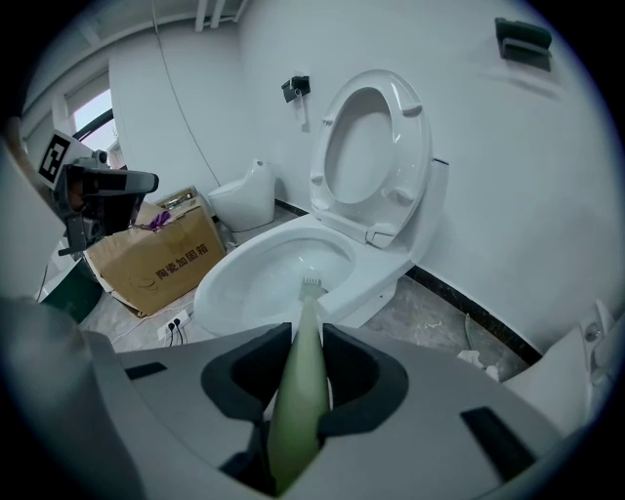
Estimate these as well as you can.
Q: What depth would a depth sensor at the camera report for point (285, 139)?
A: About 109.4 cm.
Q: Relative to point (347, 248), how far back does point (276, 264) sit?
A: Looks like 9.5 cm.
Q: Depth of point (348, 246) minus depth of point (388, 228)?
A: 8.4 cm more distance.
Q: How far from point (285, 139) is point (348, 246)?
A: Just about 123.3 cm.
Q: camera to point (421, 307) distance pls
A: 58.7 cm or so.
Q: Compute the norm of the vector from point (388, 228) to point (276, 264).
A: My estimate is 36.1 cm.
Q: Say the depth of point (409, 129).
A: Looks like 21.0 cm.
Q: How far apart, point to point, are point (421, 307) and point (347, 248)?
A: ~54.4 cm
